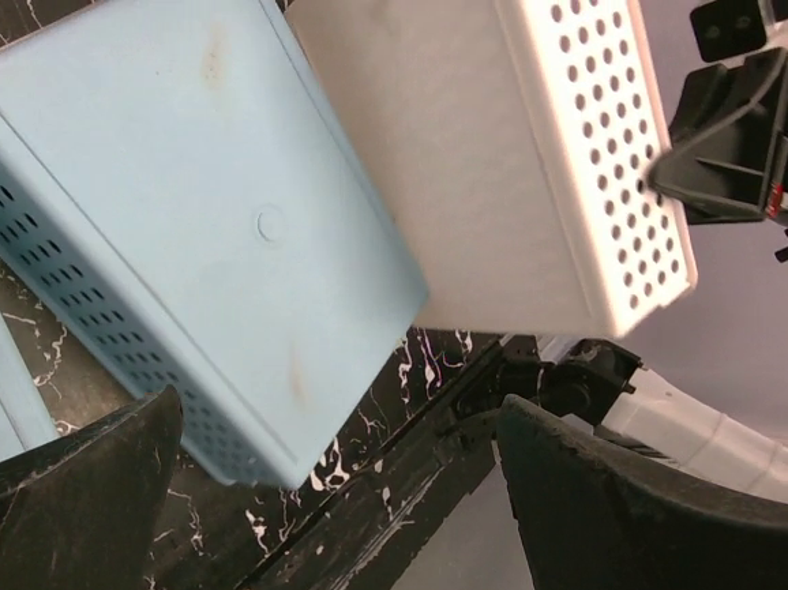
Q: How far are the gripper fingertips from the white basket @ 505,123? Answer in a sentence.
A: From the end effector fingertips to the white basket @ 505,123 it is 21.5 cm.
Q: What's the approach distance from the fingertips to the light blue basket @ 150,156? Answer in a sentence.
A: The axial distance from the jaws to the light blue basket @ 150,156 is 15.1 cm.
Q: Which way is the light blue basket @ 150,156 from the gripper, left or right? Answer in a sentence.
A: To grasp the light blue basket @ 150,156, the jaws have to slide left.
